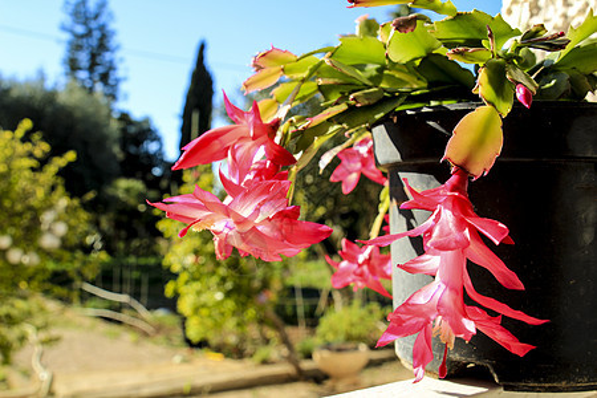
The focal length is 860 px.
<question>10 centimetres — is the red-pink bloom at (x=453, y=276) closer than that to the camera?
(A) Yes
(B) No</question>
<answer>(B)</answer>
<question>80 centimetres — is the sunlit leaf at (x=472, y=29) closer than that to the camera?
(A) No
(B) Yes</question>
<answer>(B)</answer>
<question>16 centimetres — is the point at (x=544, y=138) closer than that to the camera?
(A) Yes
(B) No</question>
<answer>(B)</answer>
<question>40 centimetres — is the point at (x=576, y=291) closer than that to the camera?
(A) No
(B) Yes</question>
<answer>(B)</answer>
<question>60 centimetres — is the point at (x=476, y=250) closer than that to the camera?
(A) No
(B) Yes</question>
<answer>(B)</answer>
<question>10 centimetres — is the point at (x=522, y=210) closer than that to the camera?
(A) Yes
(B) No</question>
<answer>(B)</answer>
